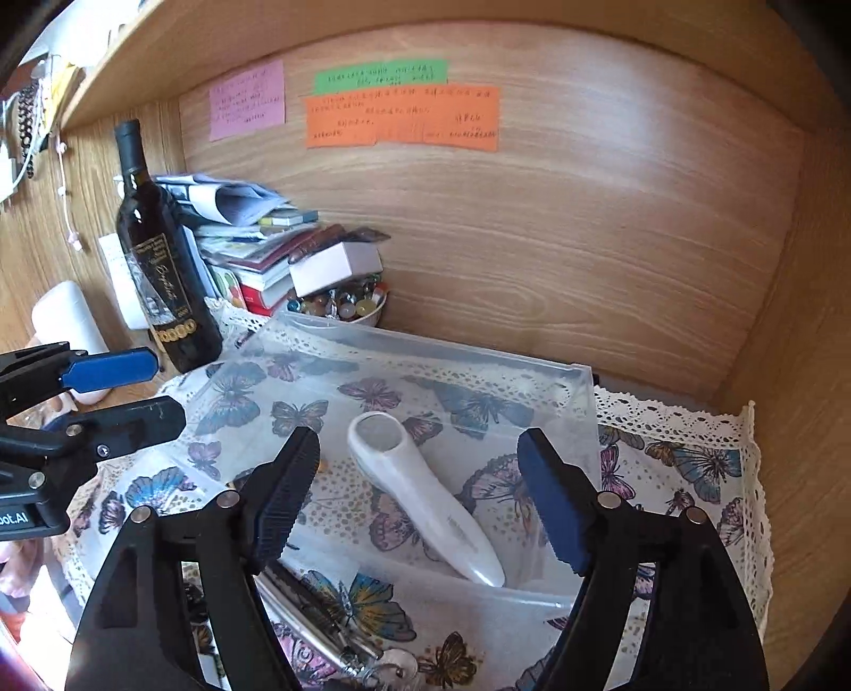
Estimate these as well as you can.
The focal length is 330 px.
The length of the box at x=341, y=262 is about 94mm.
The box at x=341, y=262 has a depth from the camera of 296mm.
